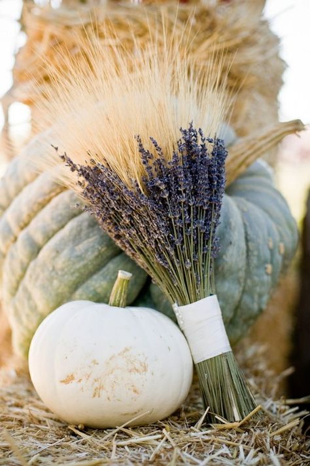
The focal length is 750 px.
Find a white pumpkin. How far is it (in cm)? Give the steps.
Location: (110, 364)
Edge pixels: (29, 356), (191, 373)
Size in the image = √((191 - 29)² + (373 - 356)²) = 163 px
Real size ≈ 17.6 cm
Depth = focal length · real size / size in the image = 750 · 17.6 / 163 = 81.0 cm
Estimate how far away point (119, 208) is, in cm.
84.0
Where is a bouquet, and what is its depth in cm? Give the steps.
Location: (158, 187)
Edge pixels: (114, 51), (231, 418)
Size in the image = √((231 - 114)² + (418 - 51)²) = 385 px
Real size ≈ 43.8 cm
Depth = focal length · real size / size in the image = 750 · 43.8 / 385 = 85.3 cm
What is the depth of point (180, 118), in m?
0.88
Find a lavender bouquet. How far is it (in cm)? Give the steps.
Location: (176, 247)
Edge pixels: (137, 137), (237, 420)
Size in the image = √((237 - 137)² + (420 - 137)²) = 300 px
Real size ≈ 33.7 cm
Depth = focal length · real size / size in the image = 750 · 33.7 / 300 = 84.3 cm
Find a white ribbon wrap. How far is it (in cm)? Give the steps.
Location: (203, 328)
Edge pixels: (194, 303), (214, 356)
Size in the image = √((214 - 194)² + (356 - 303)²) = 57 px
Real size ≈ 6.4 cm
Depth = focal length · real size / size in the image = 750 · 6.4 / 57 = 84.2 cm
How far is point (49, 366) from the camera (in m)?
0.82
